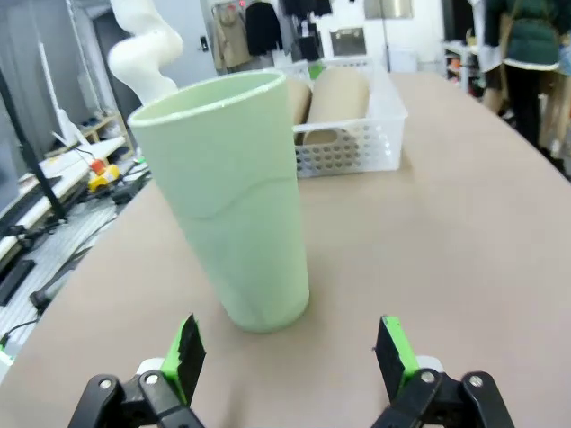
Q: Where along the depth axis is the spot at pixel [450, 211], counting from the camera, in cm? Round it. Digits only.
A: 29
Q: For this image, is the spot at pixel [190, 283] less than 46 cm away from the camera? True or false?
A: True
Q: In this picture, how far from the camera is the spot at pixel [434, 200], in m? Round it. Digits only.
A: 0.31
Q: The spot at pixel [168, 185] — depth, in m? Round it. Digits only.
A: 0.15
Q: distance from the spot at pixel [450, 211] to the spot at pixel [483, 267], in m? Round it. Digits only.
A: 0.08
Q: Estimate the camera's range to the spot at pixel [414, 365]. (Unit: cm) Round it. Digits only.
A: 9
